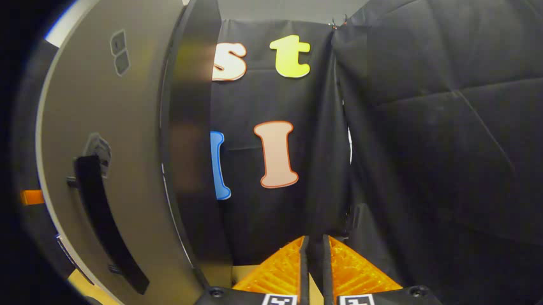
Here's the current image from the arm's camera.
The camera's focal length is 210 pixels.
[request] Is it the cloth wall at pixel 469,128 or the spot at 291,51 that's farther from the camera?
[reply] The spot at 291,51.
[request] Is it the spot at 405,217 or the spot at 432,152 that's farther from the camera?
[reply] The spot at 405,217.
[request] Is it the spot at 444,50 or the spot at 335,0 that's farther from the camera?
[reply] The spot at 335,0.
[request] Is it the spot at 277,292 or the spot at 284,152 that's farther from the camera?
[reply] The spot at 284,152.
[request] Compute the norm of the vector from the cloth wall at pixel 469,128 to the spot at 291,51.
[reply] 87.1 cm.
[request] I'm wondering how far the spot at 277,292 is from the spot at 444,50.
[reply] 59.6 cm.
